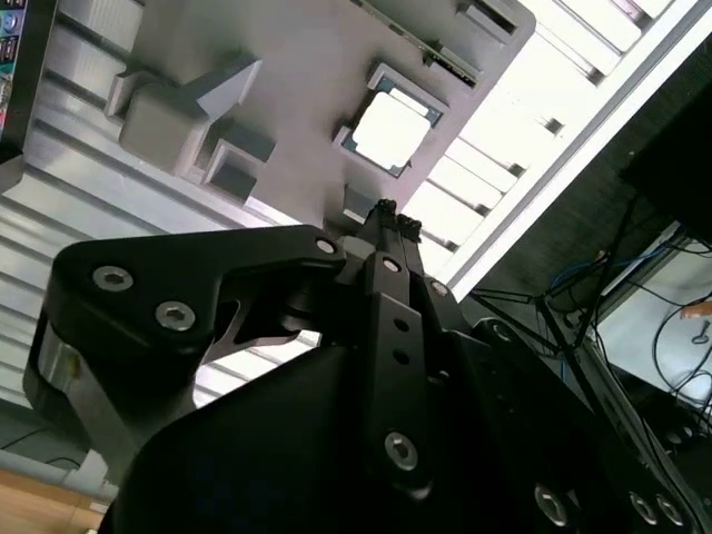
Camera distance of point (396, 267) in cm? Just the number. 12.5
Camera distance of point (517, 68) in cm? Just the number. 29.6
Using depth, how far is point (517, 68) from point (253, 112) in cm? Just the number. 18.4
Find the depth of point (253, 112). Answer in cm. Just the number. 30.9
